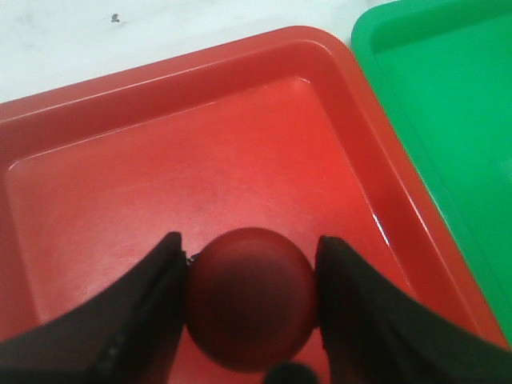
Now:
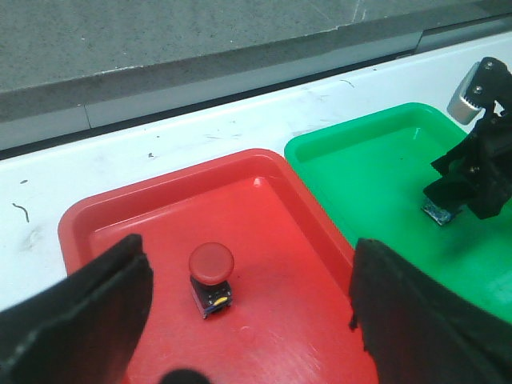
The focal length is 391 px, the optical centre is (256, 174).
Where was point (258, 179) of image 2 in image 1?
[296, 82]
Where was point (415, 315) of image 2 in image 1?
on the gripper
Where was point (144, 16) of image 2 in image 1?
out of view
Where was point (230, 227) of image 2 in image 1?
[246, 170]
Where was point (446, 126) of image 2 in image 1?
out of view
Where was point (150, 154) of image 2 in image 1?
[114, 17]
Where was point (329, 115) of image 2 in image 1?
out of view
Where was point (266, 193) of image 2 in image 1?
[309, 107]
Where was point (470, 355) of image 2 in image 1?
on the gripper
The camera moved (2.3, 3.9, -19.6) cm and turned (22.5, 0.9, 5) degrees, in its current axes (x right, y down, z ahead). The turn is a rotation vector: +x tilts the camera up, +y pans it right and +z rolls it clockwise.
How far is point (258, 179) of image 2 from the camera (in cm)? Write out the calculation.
Match in image 1: (296, 82)
Lens distortion: small
Without the rotation = (296, 82) rotated by (-22.5, -0.9, -5) degrees = (288, 235)
Parallax in y = 235 - 179 = 56 px
Pixels from centre = 235 - 174 = 61 px
Depth = (focal length * move down - pixels from centre * move ahead) / parallax = (391 * 3.9 - 61 * (-19.6)) / 56 = (1524.9 - (-1195.6)) / 56 = 2720.5 / 56 = 48.6 cm
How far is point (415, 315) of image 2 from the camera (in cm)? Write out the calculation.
Match in image 1: it moves with the camera, so can't triangulate
Estimated depth ~ 8.1 cm
